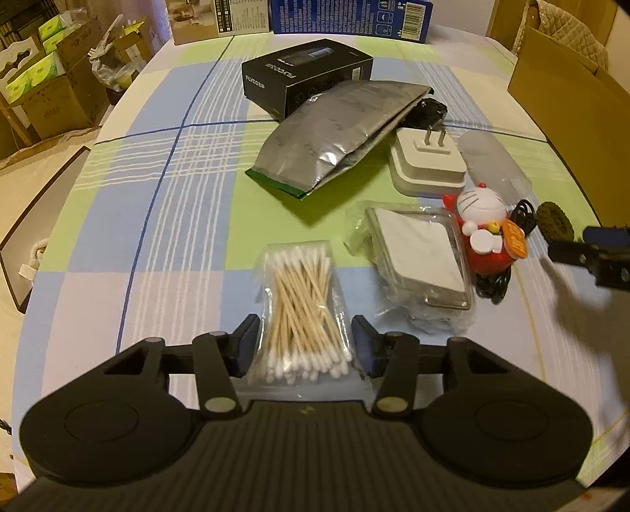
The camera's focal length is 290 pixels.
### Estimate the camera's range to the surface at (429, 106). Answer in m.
0.268 metres.

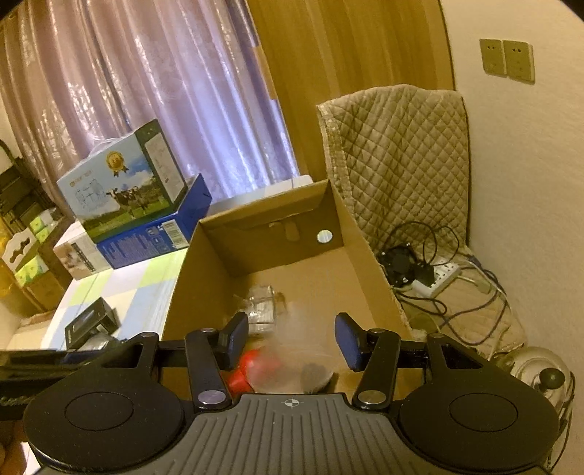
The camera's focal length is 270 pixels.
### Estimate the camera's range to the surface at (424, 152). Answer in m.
0.633 metres.

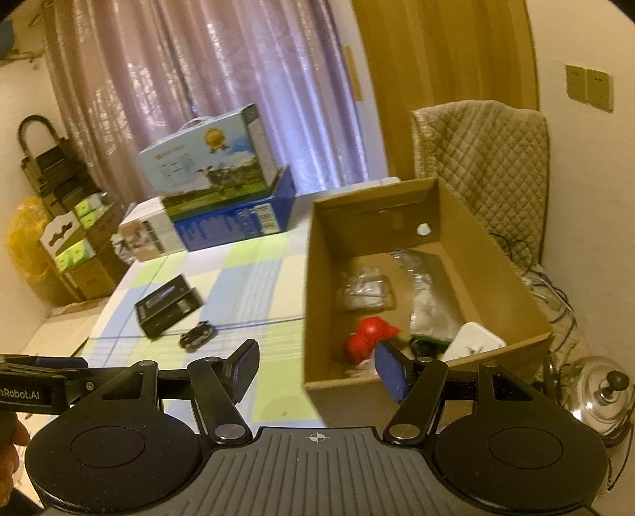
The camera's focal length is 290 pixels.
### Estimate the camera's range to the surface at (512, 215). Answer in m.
0.730 metres.

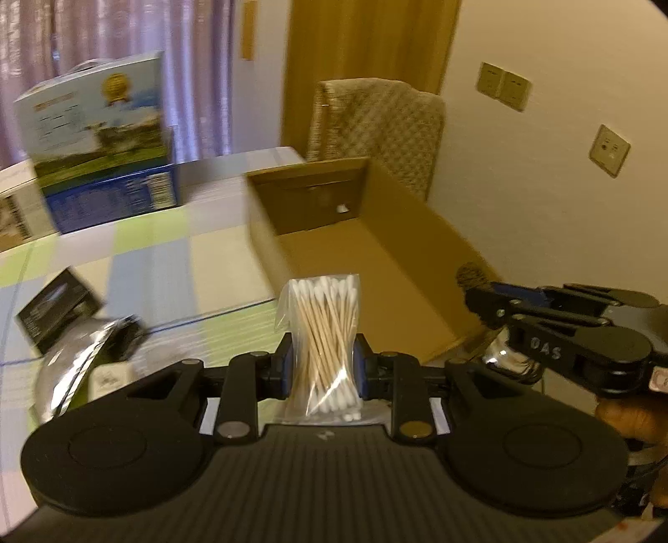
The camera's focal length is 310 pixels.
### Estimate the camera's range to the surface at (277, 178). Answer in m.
0.445 metres.

